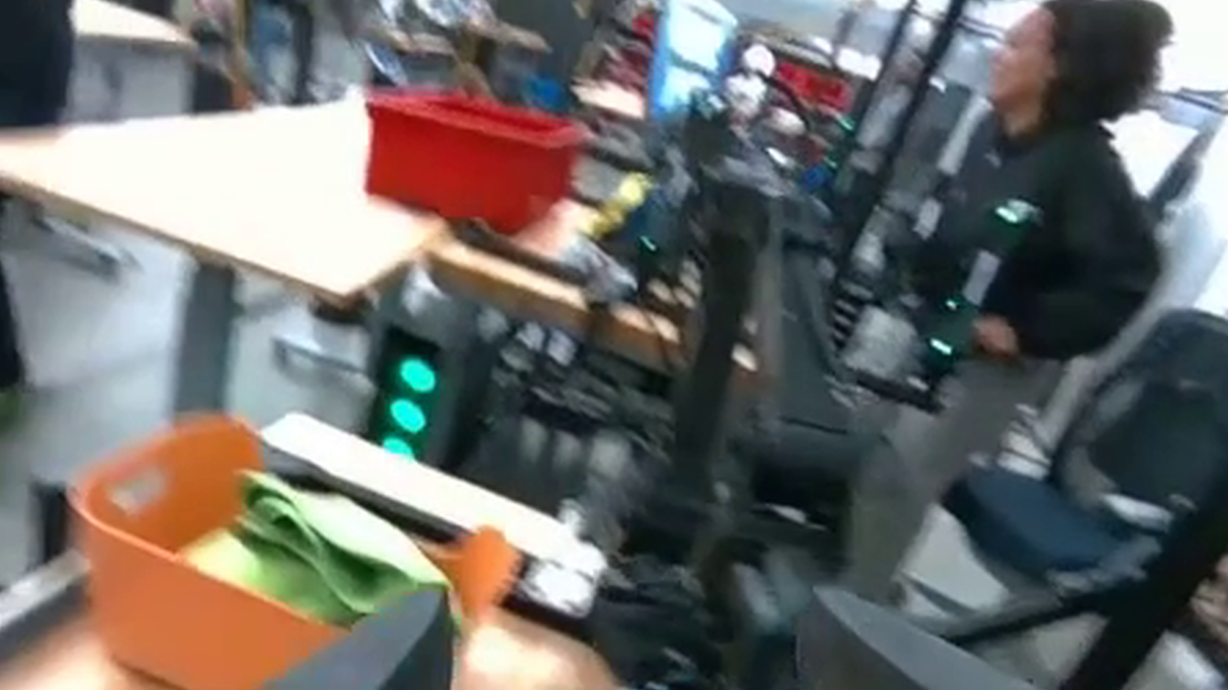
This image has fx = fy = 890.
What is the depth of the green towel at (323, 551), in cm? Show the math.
Real size ≈ 7.4 cm
Edges: (297, 609), (347, 499)
Size in the image = √((347 - 297)² + (609 - 499)²) = 121 px
Depth = focal length × real size / size in the image = 890 × 7.4 / 121 = 54.4 cm
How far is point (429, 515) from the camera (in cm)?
85.9
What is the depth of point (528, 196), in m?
2.047
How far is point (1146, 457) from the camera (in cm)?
240.7
